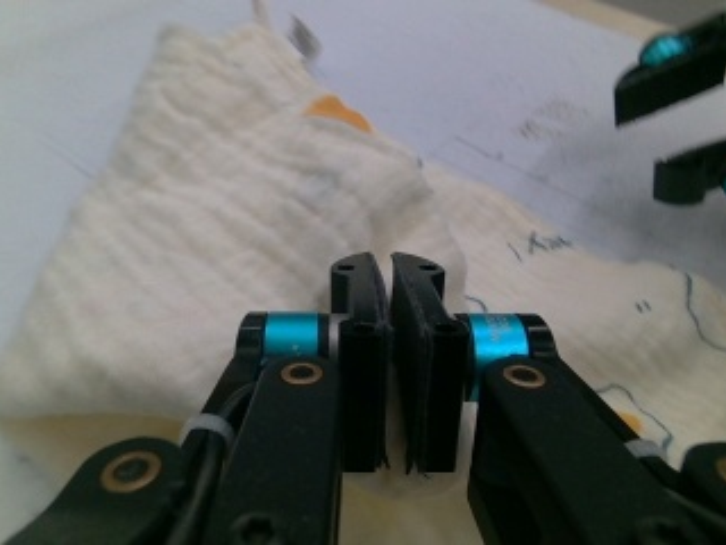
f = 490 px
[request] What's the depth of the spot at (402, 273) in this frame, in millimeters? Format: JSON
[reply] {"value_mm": 101}
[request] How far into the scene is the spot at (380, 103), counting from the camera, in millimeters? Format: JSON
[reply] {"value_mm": 256}
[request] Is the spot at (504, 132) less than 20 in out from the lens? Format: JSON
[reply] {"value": true}
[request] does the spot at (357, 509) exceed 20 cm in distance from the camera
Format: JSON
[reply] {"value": false}
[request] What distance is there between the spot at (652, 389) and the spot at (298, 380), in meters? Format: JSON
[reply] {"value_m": 0.134}
